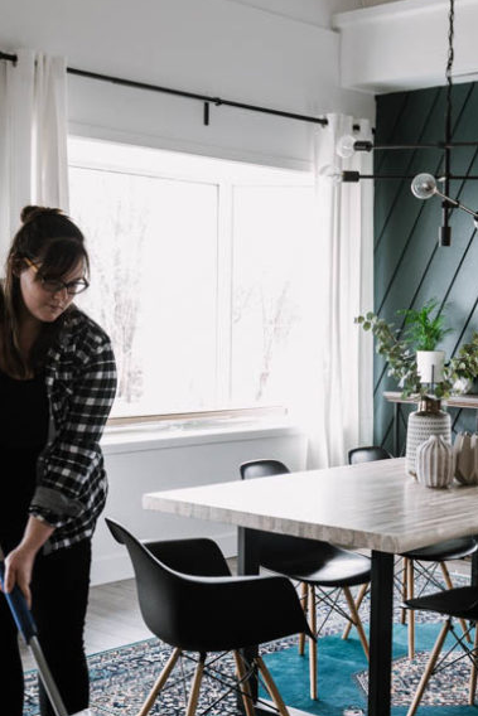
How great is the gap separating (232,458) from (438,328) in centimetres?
146

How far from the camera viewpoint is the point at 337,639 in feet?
15.0

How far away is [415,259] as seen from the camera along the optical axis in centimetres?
700

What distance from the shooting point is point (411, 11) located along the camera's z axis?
6.57 metres

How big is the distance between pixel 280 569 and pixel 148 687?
62cm

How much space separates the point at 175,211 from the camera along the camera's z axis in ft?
21.6

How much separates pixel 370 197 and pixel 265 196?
64 centimetres

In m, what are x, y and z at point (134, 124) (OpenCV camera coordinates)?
(-0.52, -1.16, 5.81)

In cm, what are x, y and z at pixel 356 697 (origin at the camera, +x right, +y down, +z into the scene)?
(41, 118, 385)

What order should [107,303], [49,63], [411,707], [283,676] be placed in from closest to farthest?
[411,707] → [283,676] → [49,63] → [107,303]

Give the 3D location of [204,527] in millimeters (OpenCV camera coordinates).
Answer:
(-195, 967, 6423)

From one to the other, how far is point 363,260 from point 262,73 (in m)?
1.26

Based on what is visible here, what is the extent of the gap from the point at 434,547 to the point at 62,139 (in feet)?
8.37

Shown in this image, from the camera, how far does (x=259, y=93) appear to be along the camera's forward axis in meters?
6.49

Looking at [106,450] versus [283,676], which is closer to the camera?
[283,676]

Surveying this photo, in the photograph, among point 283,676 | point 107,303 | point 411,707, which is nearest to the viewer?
point 411,707

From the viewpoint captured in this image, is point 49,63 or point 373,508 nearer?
point 373,508

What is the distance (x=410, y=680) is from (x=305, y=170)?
358cm

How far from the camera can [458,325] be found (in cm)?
675

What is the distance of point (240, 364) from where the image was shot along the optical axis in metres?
6.94

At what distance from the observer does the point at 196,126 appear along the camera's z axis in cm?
613

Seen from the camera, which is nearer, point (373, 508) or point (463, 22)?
point (373, 508)

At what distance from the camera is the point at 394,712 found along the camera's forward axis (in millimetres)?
3700
